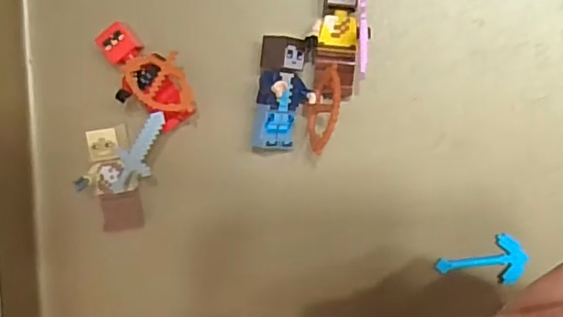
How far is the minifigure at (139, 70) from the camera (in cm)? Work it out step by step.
Endpoints: (95, 40), (195, 110)
Physical size ~ 4.8 cm
Size in the image = sqrt((195 - 95)**2 + (110 - 40)**2) = 122 px
Focal length ~ 590 px
Distance from the camera = focal length * physical size / size in the image = 590 * 4.8 / 122 = 23.2 cm
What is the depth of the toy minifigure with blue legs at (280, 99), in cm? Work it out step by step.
Endpoints: (292, 37), (280, 150)
Physical size ~ 4.4 cm
Size in the image = sqrt((292 - 280)**2 + (150 - 37)**2) = 114 px
Distance from the camera = focal length * physical size / size in the image = 590 * 4.4 / 114 = 22.8 cm
